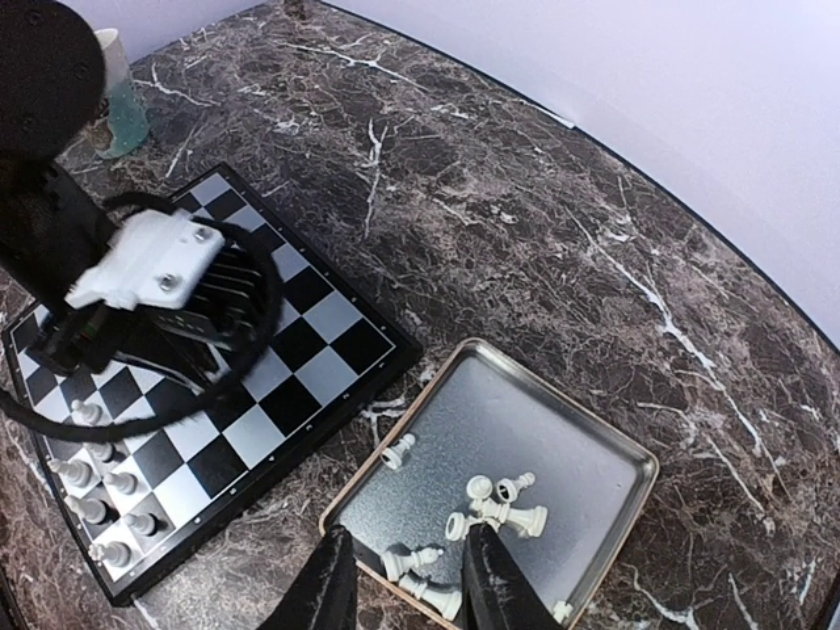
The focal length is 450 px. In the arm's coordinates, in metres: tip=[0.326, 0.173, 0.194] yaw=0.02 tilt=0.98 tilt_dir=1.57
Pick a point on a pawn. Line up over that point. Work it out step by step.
Pawn: at (444, 600)
Going straight down, the gripper lands at: (401, 552)
Offset right in the image ≈ 0.025 m
Offset up in the image ≈ -0.031 m
Image right, in the arm's axes = (cos(yaw), sin(yaw)) = (cos(0.02), sin(0.02)) = (1.000, 0.020)
Image up, in the arm's axes = (-sin(yaw), cos(yaw)) = (-0.020, 1.000)
Move = offset right · image right + offset up · image up = 0.025 · (1.000, 0.020) + (-0.031) · (-0.020, 1.000) = (0.026, -0.030) m
Target = tip + move = (0.326, 0.173) + (0.026, -0.030) = (0.352, 0.143) m
Distance to move = √(0.026² + (-0.030)²) = 0.040 m
Already lined up (within 0.02 m)? 0.040 ≥ 0.02, so no
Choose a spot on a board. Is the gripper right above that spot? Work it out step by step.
Board: at (202, 469)
Going straight down, the gripper lands at: (401, 552)
Offset right in the image ≈ -0.129 m
Offset up in the image ≈ 0.044 m
Image right, in the arm's axes = (cos(yaw), sin(yaw)) = (cos(0.02), sin(0.02)) = (1.000, 0.020)
Image up, in the arm's axes = (-sin(yaw), cos(yaw)) = (-0.020, 1.000)
Move = offset right · image right + offset up · image up = -0.129 · (1.000, 0.020) + 0.044 · (-0.020, 1.000) = (-0.130, 0.041) m
Target = tip + move = (0.326, 0.173) + (-0.130, 0.041) = (0.196, 0.214) m
Distance to move = √((-0.130)² + 0.041²) = 0.136 m
Lined up (within 0.02 m)? 0.136 ≥ 0.02, so no
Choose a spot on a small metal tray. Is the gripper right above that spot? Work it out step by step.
Small metal tray: at (488, 419)
Going straight down, the gripper lands at: (401, 552)
Offset right in the image ≈ 0.059 m
Offset up in the image ≈ 0.087 m
Image right, in the arm's axes = (cos(yaw), sin(yaw)) = (cos(0.02), sin(0.02)) = (1.000, 0.020)
Image up, in the arm's axes = (-sin(yaw), cos(yaw)) = (-0.020, 1.000)
Move = offset right · image right + offset up · image up = 0.059 · (1.000, 0.020) + 0.087 · (-0.020, 1.000) = (0.057, 0.088) m
Target = tip + move = (0.326, 0.173) + (0.057, 0.088) = (0.383, 0.261) m
Distance to move = √(0.057² + 0.088²) = 0.105 m
Lined up (within 0.02 m)? 0.105 ≥ 0.02, so no
